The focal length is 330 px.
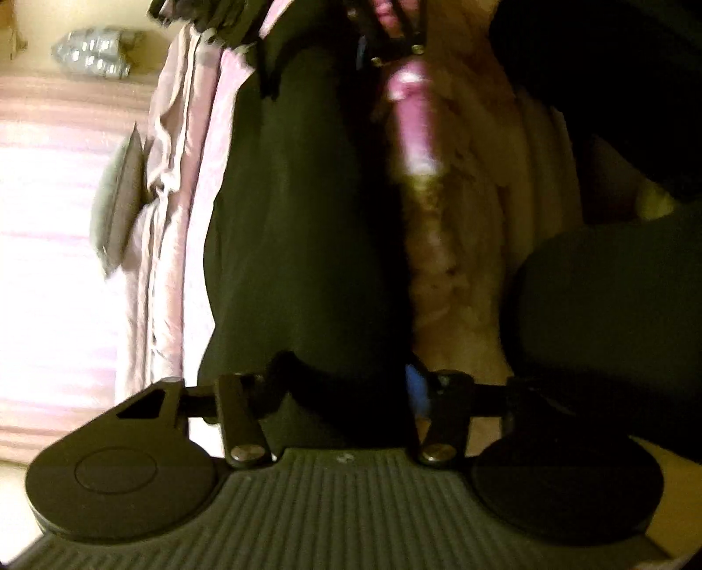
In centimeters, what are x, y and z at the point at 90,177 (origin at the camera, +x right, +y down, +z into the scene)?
(-161.0, -66.4, 148.1)

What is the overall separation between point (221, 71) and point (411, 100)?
921 millimetres

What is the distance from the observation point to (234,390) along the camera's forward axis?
3.54 inches

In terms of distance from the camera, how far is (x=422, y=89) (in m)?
0.173

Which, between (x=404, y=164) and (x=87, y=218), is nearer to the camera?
(x=404, y=164)

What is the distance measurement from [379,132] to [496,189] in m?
0.097

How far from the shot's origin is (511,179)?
0.223m

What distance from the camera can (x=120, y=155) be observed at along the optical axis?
2.423 feet

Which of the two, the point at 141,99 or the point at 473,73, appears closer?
the point at 473,73

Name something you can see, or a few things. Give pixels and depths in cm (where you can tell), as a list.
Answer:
- pink bed (202, 184): 70.3 cm
- black garment (303, 228)

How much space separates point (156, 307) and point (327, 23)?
80.0cm

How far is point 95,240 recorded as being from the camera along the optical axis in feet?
2.312

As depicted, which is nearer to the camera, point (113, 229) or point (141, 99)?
point (113, 229)

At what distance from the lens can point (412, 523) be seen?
0.145ft

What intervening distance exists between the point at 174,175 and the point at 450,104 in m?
0.752

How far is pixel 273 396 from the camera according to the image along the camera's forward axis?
0.102m

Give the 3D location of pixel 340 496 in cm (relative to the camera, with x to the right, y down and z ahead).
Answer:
(-0.2, 3.8, 5.1)

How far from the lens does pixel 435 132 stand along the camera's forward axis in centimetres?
17.4
